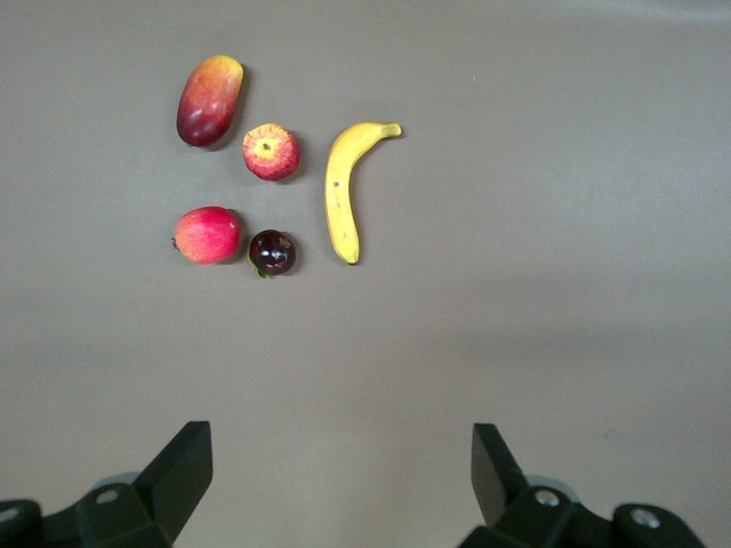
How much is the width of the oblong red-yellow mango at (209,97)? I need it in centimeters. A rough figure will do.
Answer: 6 centimeters
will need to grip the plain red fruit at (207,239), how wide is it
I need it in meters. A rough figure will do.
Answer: 0.08 meters
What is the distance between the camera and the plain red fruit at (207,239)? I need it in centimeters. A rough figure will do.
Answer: 55 centimeters
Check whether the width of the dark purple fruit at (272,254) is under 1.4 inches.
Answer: nope
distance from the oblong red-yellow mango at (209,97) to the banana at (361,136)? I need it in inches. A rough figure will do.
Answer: 8 inches
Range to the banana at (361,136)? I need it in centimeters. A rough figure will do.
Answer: 56 centimeters
